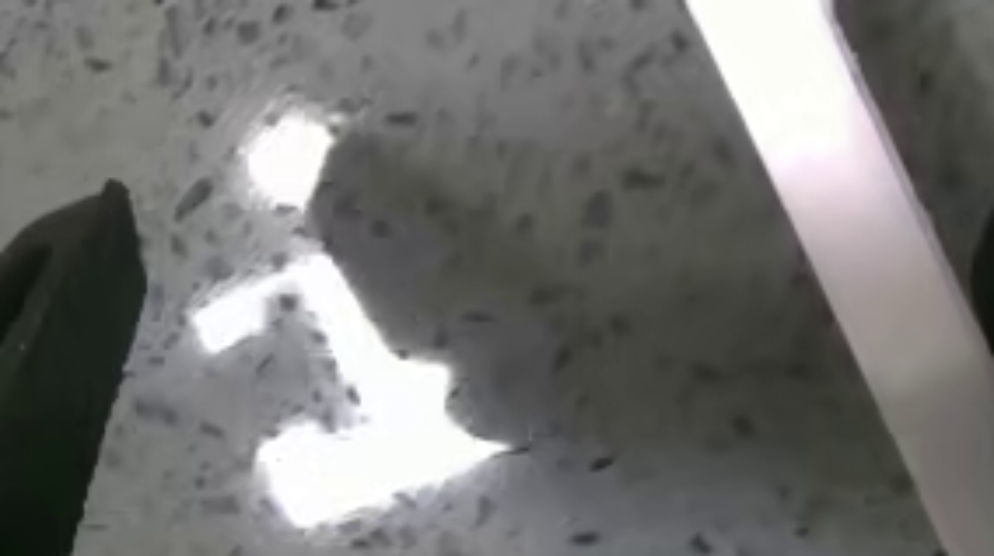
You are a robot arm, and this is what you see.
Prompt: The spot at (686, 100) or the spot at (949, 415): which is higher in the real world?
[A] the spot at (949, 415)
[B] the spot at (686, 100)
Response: A

